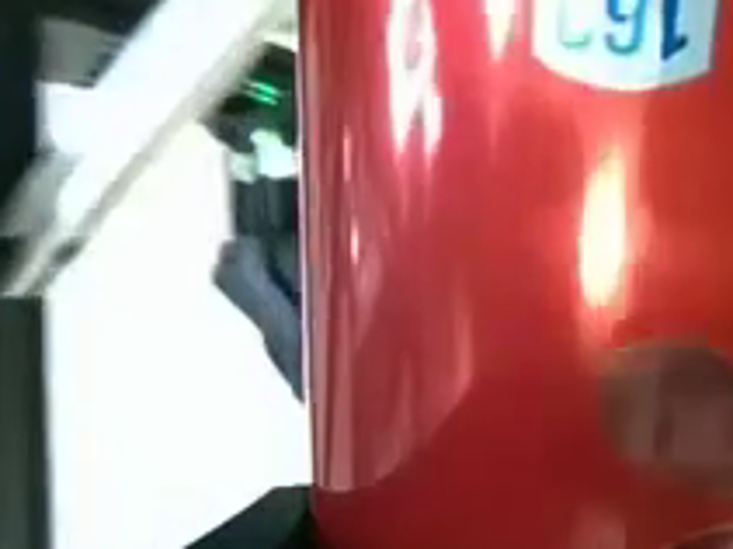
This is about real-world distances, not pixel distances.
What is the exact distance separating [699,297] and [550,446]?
14mm

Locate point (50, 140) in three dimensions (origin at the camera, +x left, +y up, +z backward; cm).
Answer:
(9.3, 4.0, -36.2)

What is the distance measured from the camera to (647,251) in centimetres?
6.3

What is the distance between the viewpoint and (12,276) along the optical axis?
358 mm

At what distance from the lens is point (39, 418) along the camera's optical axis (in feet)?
1.201

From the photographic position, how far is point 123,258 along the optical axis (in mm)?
360

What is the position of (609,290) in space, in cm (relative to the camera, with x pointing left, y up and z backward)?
(-1.4, -0.1, -6.5)

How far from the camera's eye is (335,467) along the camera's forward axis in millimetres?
86

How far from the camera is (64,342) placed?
36.6cm

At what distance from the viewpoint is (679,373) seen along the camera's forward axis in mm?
65

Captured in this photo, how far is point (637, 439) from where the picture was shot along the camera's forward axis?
0.067 meters

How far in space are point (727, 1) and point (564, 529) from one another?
0.034 meters

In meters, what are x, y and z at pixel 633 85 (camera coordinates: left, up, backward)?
(-0.015, 0.010, -0.062)

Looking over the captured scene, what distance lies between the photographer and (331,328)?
0.083 metres
